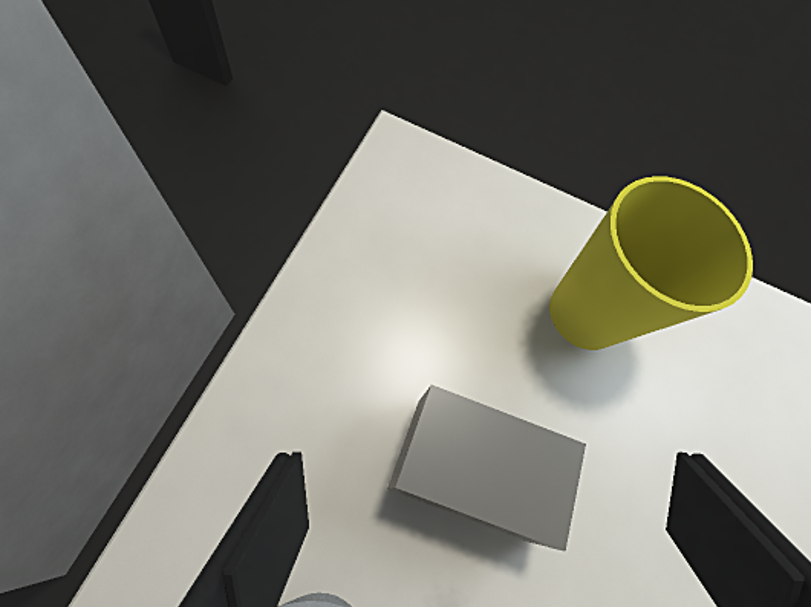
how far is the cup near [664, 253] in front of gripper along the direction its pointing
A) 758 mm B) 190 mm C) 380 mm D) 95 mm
B) 190 mm
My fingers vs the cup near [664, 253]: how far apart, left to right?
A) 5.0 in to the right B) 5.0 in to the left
A) 5.0 in to the right
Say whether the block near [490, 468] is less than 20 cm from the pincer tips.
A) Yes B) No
A) Yes
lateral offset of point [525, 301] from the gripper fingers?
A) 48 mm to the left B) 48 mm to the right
B) 48 mm to the right
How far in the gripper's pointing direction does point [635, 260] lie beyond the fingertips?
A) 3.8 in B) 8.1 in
B) 8.1 in
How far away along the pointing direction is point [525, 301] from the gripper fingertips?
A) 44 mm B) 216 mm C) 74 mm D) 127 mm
B) 216 mm
